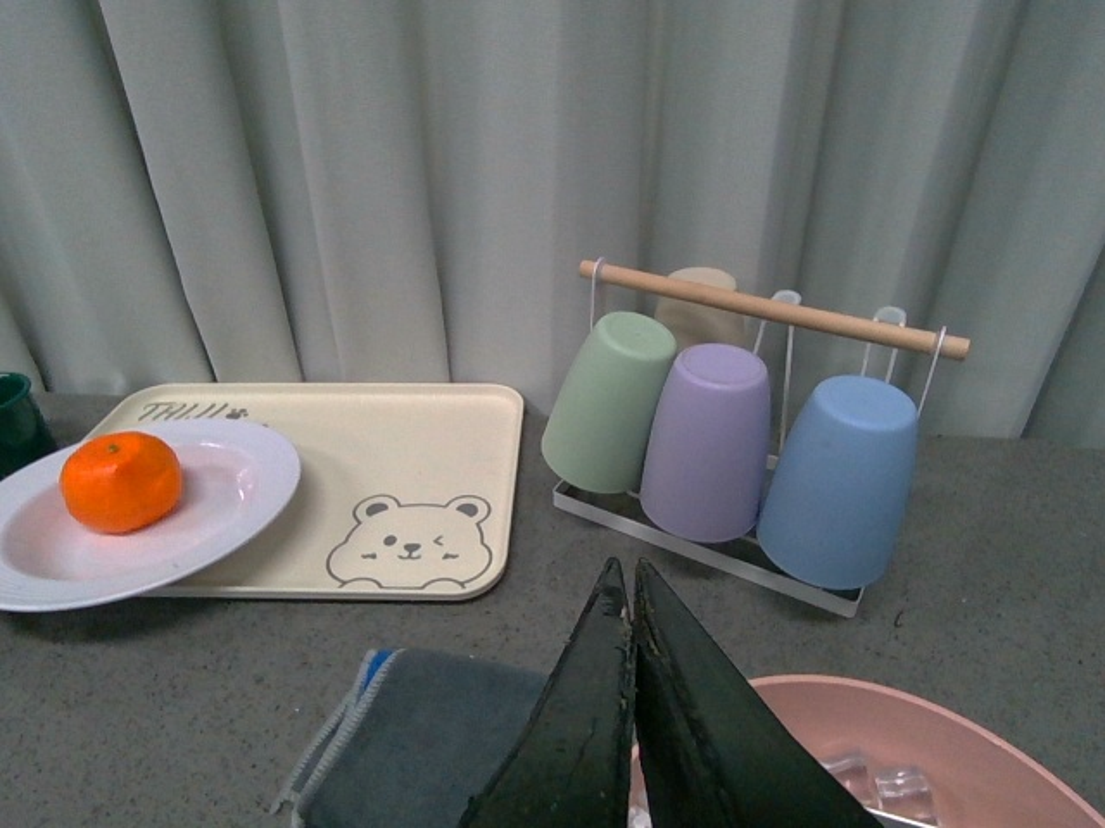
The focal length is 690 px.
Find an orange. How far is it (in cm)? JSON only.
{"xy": [121, 482], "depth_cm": 46.9}
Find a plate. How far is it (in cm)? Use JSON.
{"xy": [239, 466], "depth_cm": 55.0}
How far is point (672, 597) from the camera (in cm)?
9.0
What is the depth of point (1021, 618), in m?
0.438
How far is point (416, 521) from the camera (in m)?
0.516
